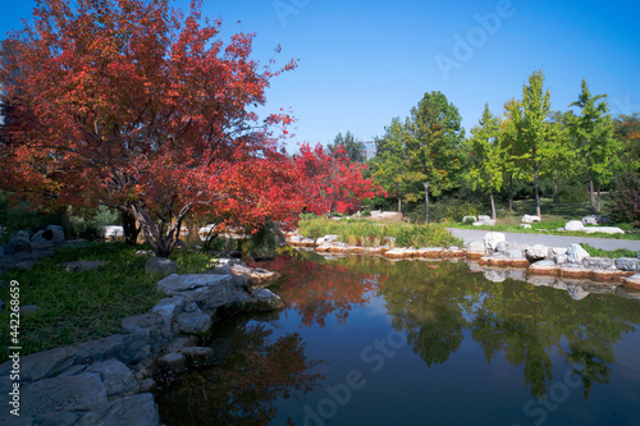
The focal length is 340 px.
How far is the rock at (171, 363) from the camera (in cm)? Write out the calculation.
Edges: (157, 362), (186, 362)
True span: about 36.0 cm
Span in pixels = 186 - 157 = 29 px
Distance from the camera = focal length * true span / span in pixels = 340 * 36.0 / 29 = 422.1 cm
